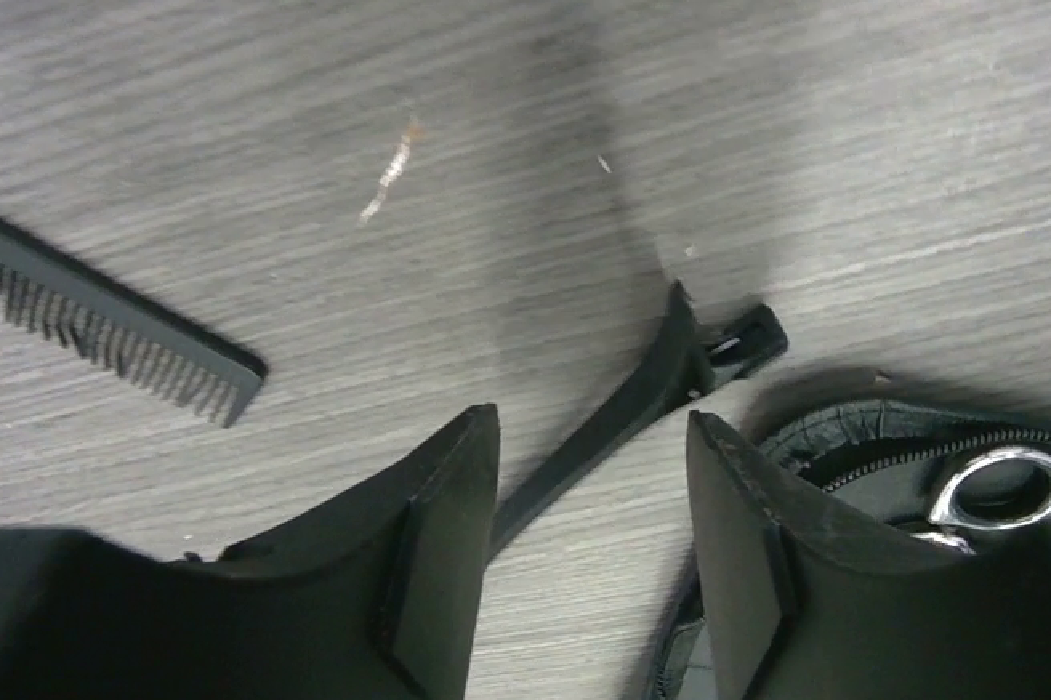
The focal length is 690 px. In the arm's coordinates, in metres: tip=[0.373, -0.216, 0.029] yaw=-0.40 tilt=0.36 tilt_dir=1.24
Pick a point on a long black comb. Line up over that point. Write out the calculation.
Long black comb: pixel (66, 301)
Spot straight below the gripper: (589, 388)
Gap right in the image ≈ -0.116 m
Gap up in the image ≈ 0.020 m
Image right, in the arm's axes = (cos(yaw), sin(yaw)) = (cos(-0.40), sin(-0.40)) = (0.921, -0.389)
Image up, in the arm's axes = (-sin(yaw), cos(yaw)) = (0.389, 0.921)
Move = gap right × image right + gap up × image up = -0.116 × (0.921, -0.389) + 0.020 × (0.389, 0.921) = (-0.099, 0.064) m
New position = tip + move = (0.373, -0.216) + (-0.099, 0.064) = (0.274, -0.152) m
Length of the move = √((-0.099)² + 0.064²) = 0.118 m
Already lined up (within 0.02 m)? 0.118 ≥ 0.02, so no
